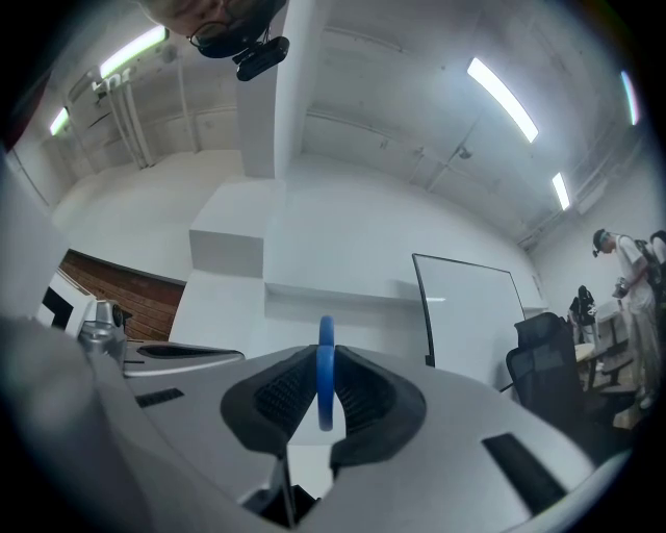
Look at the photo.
**Is the spot at (424, 294) less than 0.5m out from the lens?**
No.

**At what distance from the camera does the spot at (336, 197) appear? No need to be exact.**
1.2m.

**i need the depth for the spot at (453, 142)
No need to be exact.**
1.4m.

**Is it the case that the spot at (201, 327) lies farther from the camera than the spot at (441, 184)?**
No.

**How far from the camera would you say the spot at (276, 198) is? No need to be exact.**
0.8m.

